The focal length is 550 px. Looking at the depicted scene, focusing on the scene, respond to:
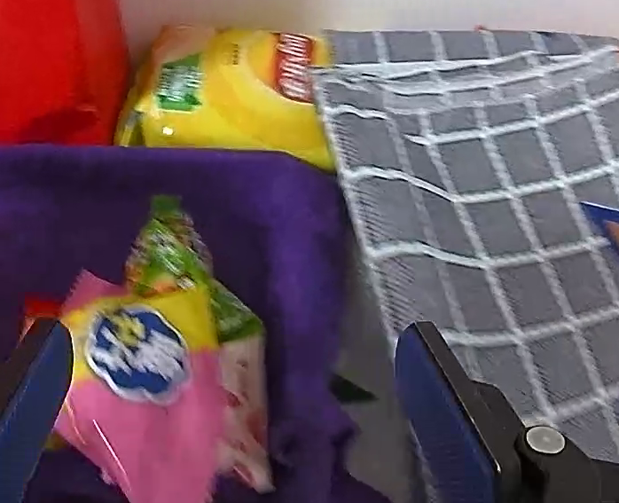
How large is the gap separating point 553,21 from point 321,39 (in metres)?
0.208

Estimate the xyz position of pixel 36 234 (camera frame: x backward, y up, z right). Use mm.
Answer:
(-282, 7, -153)

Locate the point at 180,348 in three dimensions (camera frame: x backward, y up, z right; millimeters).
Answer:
(-181, -33, -43)

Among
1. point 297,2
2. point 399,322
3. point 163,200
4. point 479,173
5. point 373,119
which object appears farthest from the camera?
point 297,2

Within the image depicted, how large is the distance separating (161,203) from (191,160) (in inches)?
2.12

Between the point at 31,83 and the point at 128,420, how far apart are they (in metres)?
0.194

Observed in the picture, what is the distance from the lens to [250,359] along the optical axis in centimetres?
23.3

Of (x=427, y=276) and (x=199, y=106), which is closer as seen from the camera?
(x=427, y=276)

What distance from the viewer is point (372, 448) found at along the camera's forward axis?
0.241 metres

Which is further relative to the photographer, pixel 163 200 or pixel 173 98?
pixel 173 98

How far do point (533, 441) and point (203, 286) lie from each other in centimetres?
16.3

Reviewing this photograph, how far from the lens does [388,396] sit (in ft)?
0.849

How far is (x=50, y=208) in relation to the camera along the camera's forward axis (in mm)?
292

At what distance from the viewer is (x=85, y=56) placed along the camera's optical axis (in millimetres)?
249

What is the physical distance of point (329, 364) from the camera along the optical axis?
224 mm

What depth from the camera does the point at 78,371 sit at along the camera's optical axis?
0.155 m

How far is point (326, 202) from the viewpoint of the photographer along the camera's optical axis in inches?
11.38

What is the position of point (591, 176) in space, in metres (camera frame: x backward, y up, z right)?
(-0.309, 0.041, 0.178)

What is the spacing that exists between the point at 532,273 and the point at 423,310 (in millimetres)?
88

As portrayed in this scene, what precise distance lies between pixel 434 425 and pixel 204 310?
130 millimetres

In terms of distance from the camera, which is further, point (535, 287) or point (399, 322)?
point (535, 287)

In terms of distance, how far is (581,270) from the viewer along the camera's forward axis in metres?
0.282

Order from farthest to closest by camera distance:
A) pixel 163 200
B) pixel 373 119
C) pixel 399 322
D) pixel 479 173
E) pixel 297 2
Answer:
pixel 297 2 → pixel 479 173 → pixel 373 119 → pixel 163 200 → pixel 399 322
